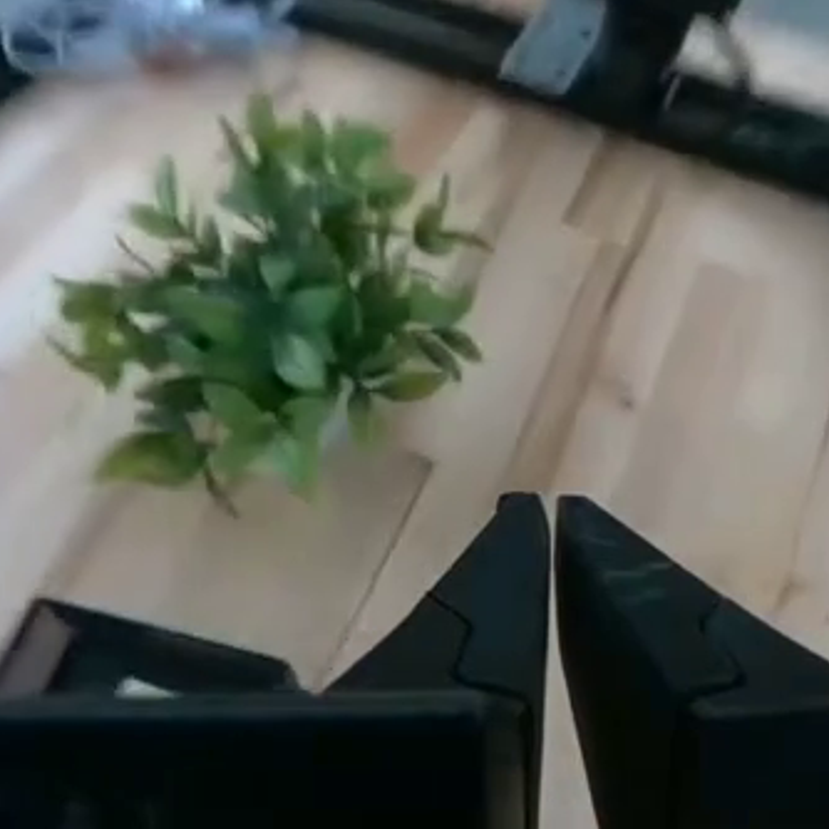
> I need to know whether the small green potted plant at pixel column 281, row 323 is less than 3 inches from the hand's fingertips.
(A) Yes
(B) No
B
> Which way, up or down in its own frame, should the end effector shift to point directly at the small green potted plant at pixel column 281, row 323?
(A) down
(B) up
A
